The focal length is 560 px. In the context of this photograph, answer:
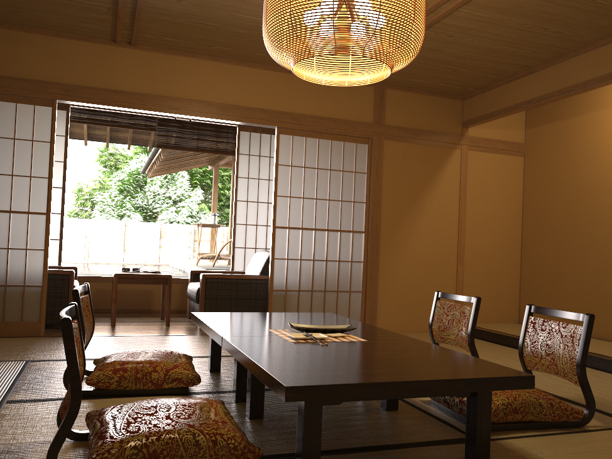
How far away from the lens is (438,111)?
584 centimetres

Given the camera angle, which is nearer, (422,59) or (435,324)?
(435,324)

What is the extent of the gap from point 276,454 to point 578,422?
151 cm

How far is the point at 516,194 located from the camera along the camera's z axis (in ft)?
20.2

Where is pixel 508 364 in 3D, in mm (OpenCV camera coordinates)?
(1523, 1019, 4195)

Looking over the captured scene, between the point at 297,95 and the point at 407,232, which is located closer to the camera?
the point at 297,95

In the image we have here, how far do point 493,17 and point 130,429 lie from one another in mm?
3585

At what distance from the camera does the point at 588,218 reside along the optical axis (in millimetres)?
5343

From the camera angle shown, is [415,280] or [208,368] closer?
[208,368]

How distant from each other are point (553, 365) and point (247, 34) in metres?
3.27

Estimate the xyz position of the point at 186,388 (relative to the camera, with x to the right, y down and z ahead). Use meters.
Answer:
(-0.64, 0.85, 2.94)

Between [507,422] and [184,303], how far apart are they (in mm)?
4614

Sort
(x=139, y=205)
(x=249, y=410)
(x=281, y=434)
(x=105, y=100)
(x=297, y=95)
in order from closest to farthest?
(x=281, y=434), (x=249, y=410), (x=105, y=100), (x=297, y=95), (x=139, y=205)

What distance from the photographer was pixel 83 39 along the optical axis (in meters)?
4.65

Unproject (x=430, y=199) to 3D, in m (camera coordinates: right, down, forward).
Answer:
(1.29, -0.31, 5.78)

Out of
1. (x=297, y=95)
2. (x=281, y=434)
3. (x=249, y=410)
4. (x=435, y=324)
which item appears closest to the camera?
(x=281, y=434)

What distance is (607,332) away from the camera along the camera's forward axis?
507cm

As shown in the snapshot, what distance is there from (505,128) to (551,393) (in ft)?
11.7

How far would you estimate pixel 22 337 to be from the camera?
14.5 feet

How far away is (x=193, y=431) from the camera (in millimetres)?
1914

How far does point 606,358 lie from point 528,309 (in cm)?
145

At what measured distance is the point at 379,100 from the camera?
18.3 feet

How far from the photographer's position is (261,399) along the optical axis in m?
2.58
